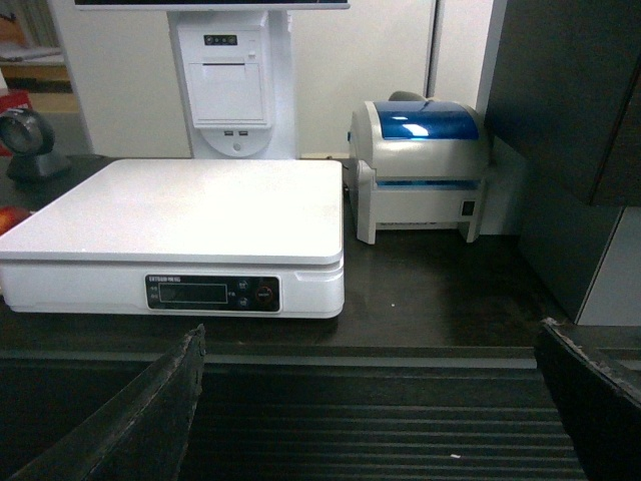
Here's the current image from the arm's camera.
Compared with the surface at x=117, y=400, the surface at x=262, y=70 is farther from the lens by 518 millimetres.
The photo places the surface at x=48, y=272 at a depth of 397 millimetres.
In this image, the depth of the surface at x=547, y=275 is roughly 487 millimetres.
